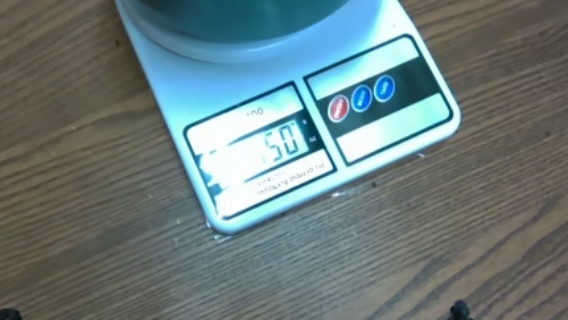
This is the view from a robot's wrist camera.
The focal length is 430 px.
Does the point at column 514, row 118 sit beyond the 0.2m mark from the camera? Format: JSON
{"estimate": true}
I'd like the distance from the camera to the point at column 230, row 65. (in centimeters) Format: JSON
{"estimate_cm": 24.2}
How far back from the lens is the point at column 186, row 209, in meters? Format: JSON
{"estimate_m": 0.237}
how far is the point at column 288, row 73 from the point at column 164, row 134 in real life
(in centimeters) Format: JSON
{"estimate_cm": 8.0}
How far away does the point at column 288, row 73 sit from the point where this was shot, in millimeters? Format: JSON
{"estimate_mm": 244}
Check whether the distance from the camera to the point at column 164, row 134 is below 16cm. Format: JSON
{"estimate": false}
